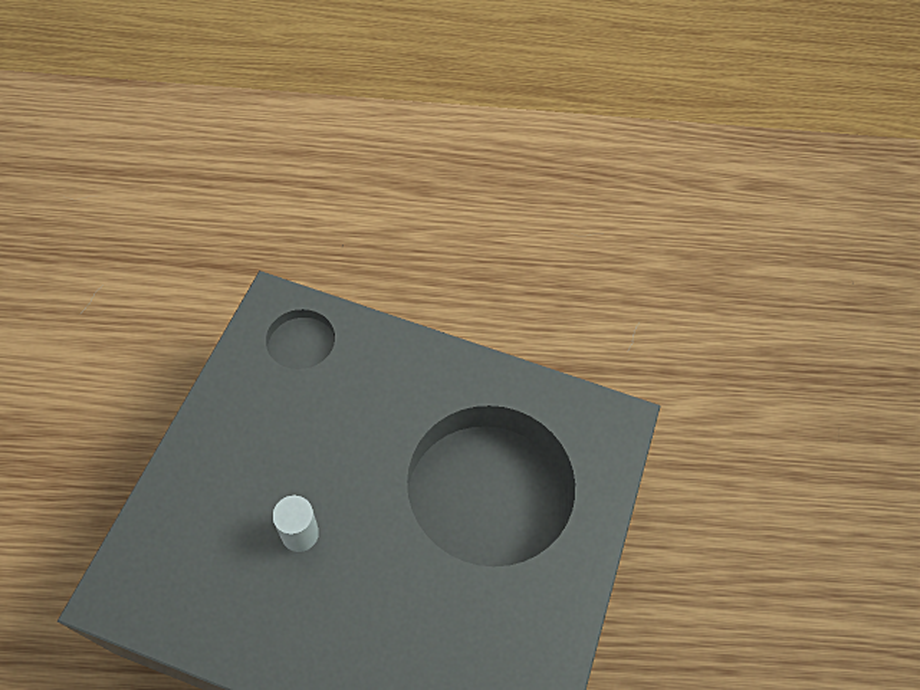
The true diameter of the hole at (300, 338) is 2.2 centimetres.
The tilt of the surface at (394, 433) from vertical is 90°.
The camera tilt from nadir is 29°.
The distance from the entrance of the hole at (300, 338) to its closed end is 0.5 centimetres.
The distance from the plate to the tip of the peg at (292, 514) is 1.7 centimetres.
